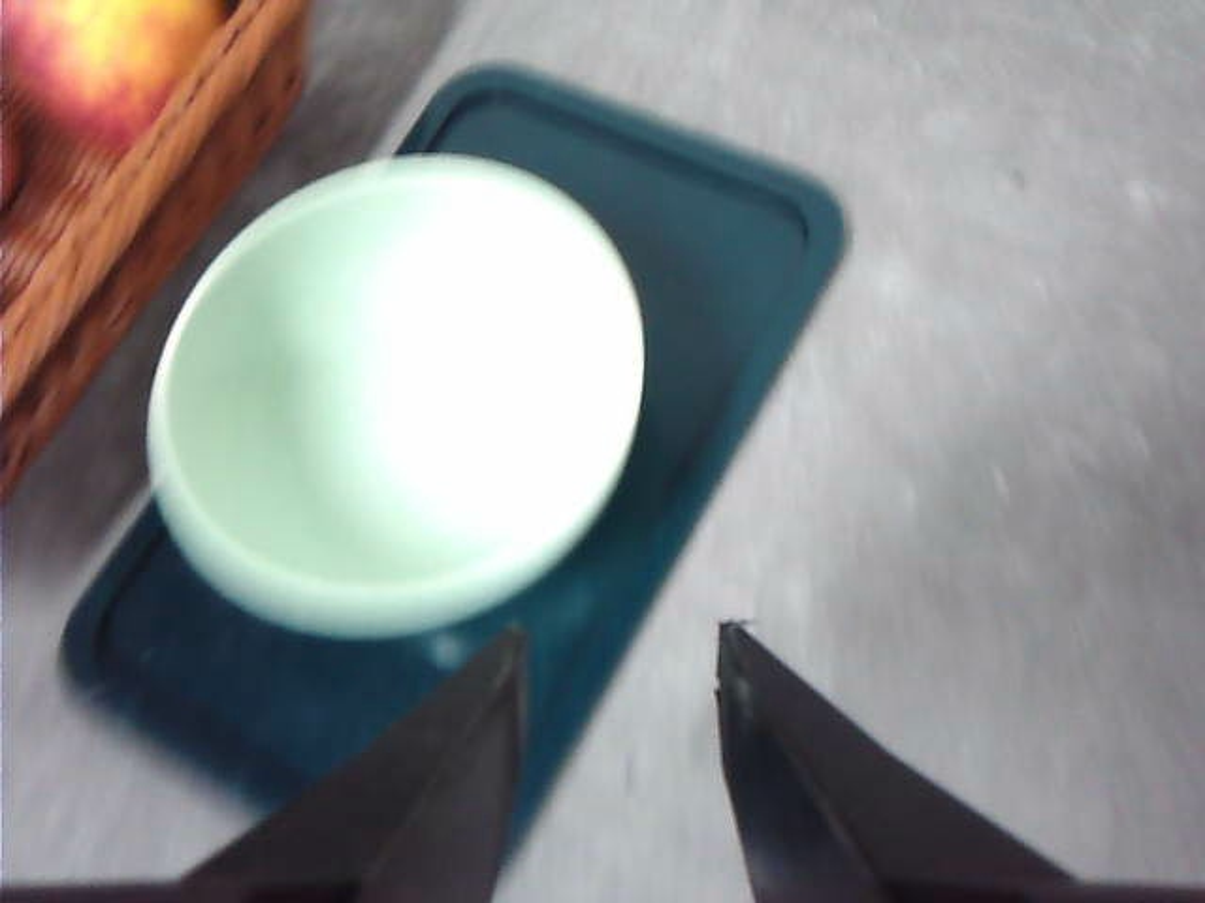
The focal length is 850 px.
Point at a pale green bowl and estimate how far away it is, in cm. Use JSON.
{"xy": [396, 396], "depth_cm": 27.7}
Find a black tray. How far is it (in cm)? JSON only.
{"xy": [725, 236], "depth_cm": 29.5}
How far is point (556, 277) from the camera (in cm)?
24.8
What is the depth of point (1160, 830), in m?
0.230
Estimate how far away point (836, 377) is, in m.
0.280
